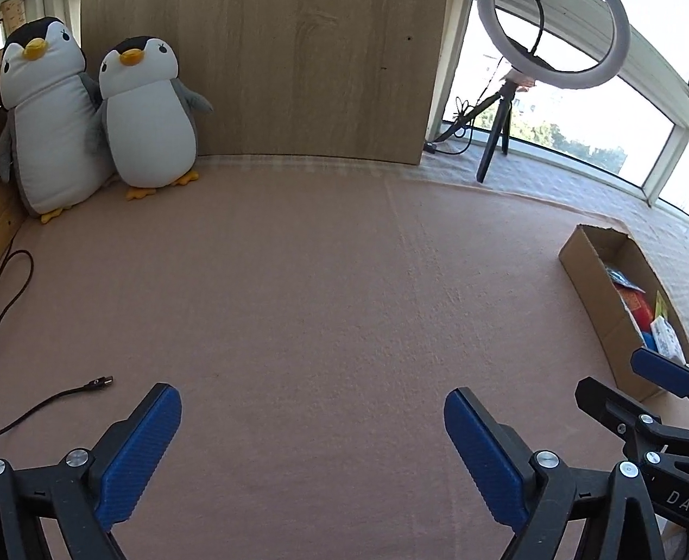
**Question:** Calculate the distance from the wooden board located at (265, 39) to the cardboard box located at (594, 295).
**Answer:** 0.569 m

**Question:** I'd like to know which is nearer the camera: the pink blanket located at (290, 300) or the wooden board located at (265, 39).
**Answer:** the pink blanket

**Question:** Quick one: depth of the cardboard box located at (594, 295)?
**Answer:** 0.362 m

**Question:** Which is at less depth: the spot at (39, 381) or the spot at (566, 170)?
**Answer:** the spot at (39, 381)

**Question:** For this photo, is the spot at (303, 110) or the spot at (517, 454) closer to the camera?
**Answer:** the spot at (517, 454)

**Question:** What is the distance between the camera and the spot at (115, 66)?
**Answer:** 0.267 m

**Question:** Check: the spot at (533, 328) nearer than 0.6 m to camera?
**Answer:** yes

